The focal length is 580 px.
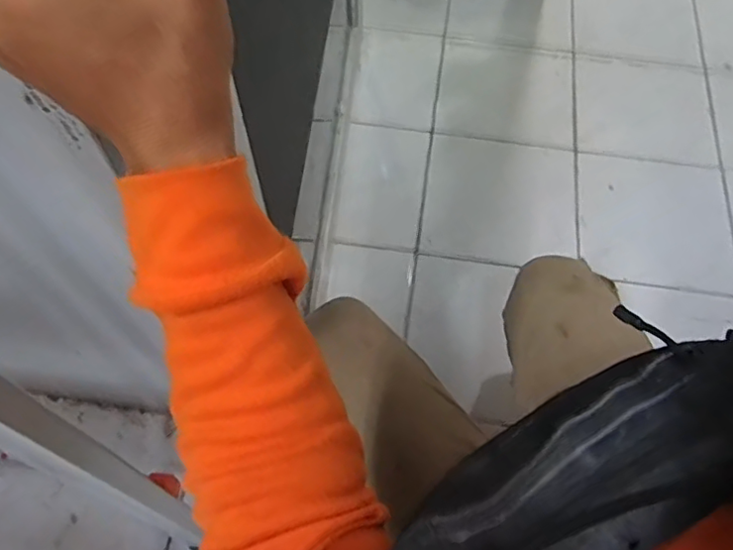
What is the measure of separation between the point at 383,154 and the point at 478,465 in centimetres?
87.3

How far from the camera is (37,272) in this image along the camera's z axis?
0.53m

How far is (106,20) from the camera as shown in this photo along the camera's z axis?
203 millimetres

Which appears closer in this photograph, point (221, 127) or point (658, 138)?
point (221, 127)

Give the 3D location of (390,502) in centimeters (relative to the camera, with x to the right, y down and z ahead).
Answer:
(2.1, 19.7, 50.0)

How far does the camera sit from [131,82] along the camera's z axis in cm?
21.9

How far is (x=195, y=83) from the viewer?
229mm

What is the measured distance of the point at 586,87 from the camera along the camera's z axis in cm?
123.9

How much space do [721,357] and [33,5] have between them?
0.34m

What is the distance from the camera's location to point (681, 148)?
1190 millimetres

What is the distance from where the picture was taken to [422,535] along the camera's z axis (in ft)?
1.01

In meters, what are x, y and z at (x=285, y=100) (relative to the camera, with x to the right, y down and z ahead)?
(-0.093, -0.201, 0.675)

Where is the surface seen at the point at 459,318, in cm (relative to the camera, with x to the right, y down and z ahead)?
(16.3, 7.7, 101.4)

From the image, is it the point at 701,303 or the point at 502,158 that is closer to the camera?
the point at 701,303

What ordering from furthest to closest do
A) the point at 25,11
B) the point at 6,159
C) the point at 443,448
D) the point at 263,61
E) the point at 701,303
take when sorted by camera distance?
the point at 701,303
the point at 263,61
the point at 443,448
the point at 6,159
the point at 25,11

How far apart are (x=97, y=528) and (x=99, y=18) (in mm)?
860

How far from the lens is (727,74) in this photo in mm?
1259

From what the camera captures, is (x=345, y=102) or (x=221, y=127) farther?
(x=345, y=102)

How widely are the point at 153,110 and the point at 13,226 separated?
1.022 ft

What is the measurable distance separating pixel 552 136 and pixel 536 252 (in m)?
0.32

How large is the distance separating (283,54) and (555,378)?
19.21 inches

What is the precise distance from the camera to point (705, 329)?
101.4 cm

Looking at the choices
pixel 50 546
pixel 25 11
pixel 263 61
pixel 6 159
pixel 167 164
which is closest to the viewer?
pixel 25 11
